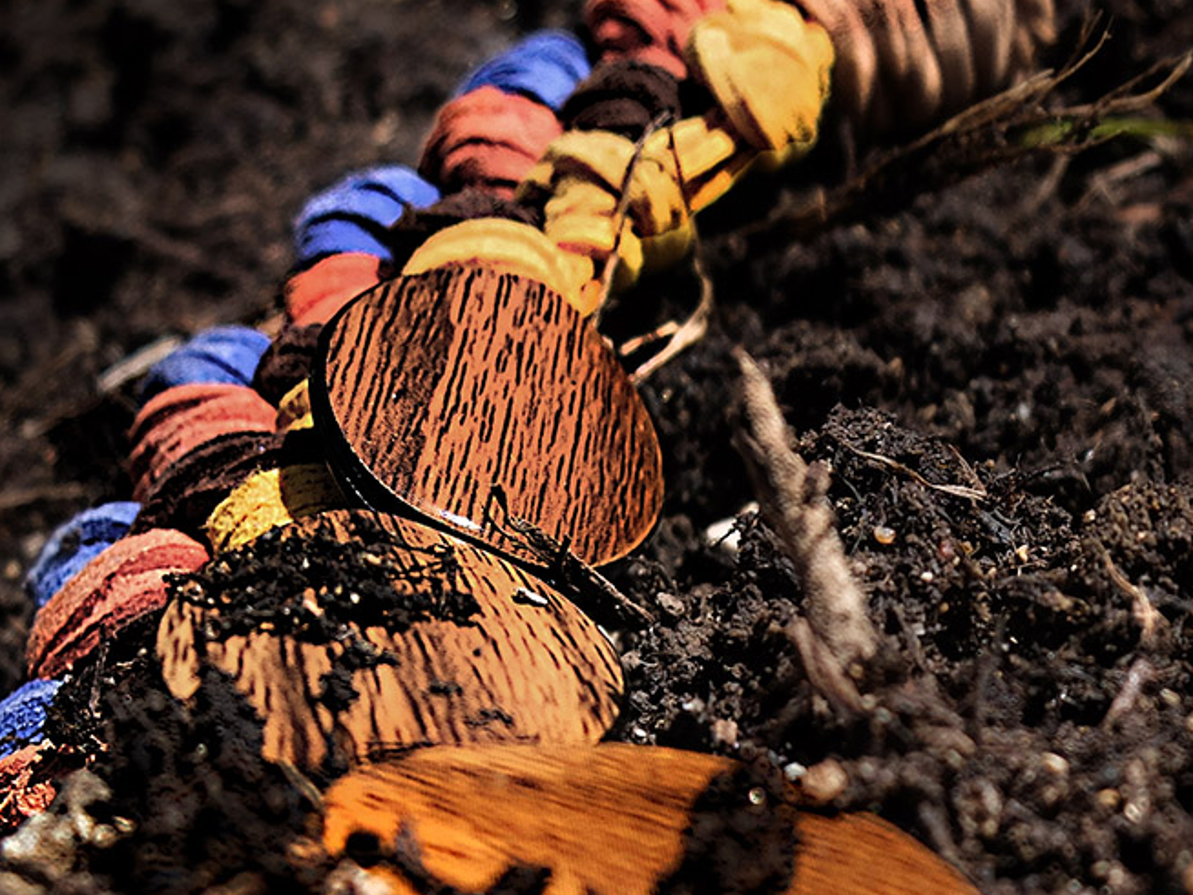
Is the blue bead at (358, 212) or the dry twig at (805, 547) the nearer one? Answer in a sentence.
Of the two, the blue bead at (358, 212) and the dry twig at (805, 547), the one nearest the camera is the dry twig.

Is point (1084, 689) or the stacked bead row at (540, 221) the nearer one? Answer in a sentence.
Of the two, point (1084, 689) and the stacked bead row at (540, 221), the one nearest the camera is point (1084, 689).

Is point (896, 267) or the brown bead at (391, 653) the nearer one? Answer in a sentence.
Of the two, point (896, 267) and the brown bead at (391, 653), the one nearest the camera is the brown bead at (391, 653).

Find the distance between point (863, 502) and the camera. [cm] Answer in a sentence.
The estimated depth of point (863, 502) from the camera is 8.9 centimeters.

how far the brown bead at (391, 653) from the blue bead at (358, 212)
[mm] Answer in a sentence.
The Euclidean distance from the brown bead at (391, 653) to the blue bead at (358, 212) measures 33 millimeters.

